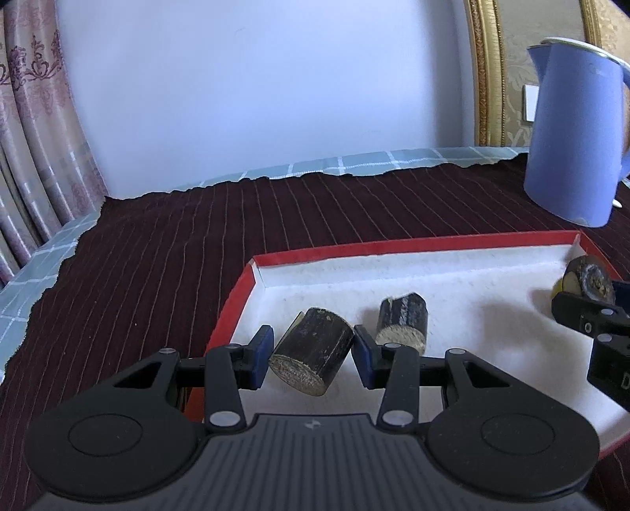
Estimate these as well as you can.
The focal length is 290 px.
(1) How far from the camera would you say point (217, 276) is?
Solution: Along the camera's viewing axis, point (217, 276) is 0.286 meters out.
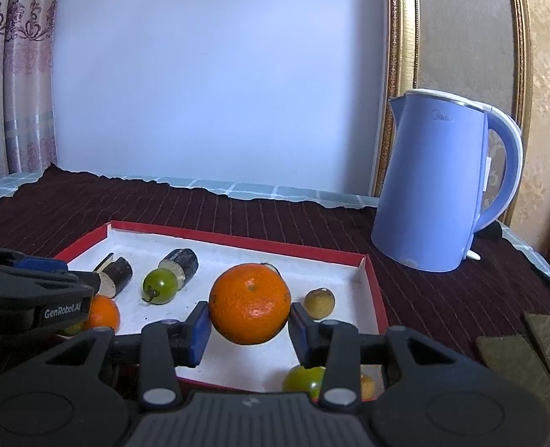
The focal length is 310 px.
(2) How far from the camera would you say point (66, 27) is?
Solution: Along the camera's viewing axis, point (66, 27) is 0.814 meters out.
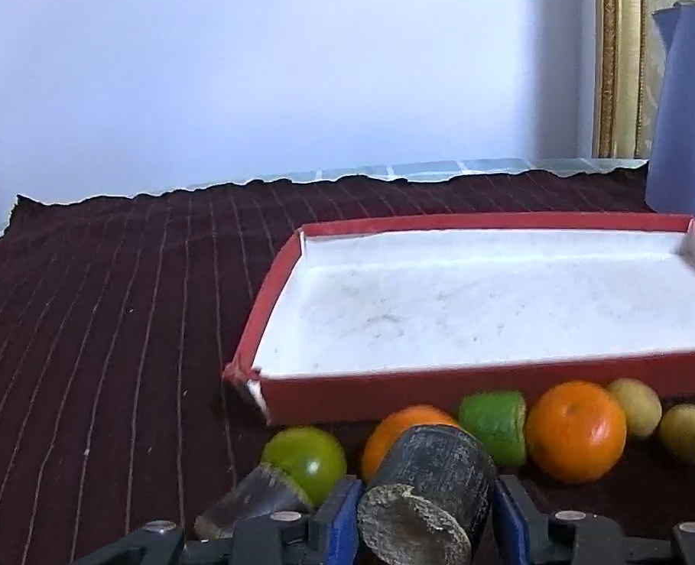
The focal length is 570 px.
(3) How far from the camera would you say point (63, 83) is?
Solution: Along the camera's viewing axis, point (63, 83) is 0.955 meters out.
